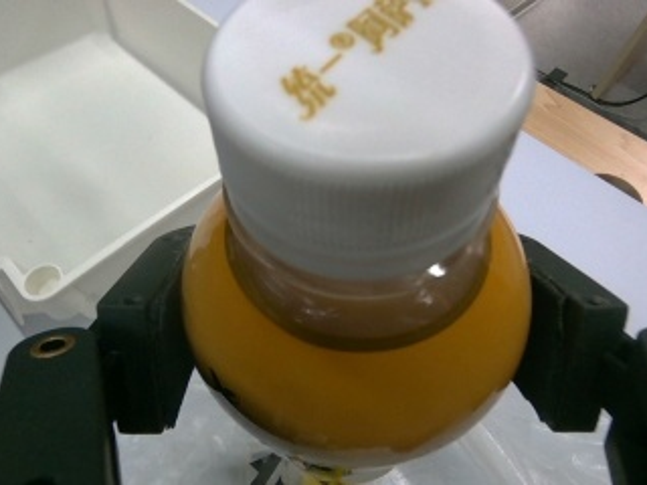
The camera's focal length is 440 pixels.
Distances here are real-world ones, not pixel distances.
- Distance from the spot at (x=318, y=370) to the spot at (x=417, y=287)? Tell me briefly.
- They're about 0.8 inches apart.
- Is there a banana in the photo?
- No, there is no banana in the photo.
- How far is the spot at (x=449, y=118) from the cap at (x=371, y=130)? Tell me briefly.
- Roughly 0.3 inches in a straight line.
- Looking at this photo, what's the depth of the cap at (x=371, y=130)? Tell me briefly.
- Maybe 1.8 inches.
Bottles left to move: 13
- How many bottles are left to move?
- 13 bottles
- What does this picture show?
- A black gripper is holding a bottle with a white cap, seen from above.
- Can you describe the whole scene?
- Two dark gripper jaws hold a rounded bottle with an orange-brown body and a white cap printed with gold characters. A white, open-topped container sits at the upper left on a pale surface. Some clear plastic and a wood-coloured surface are also visible around it.
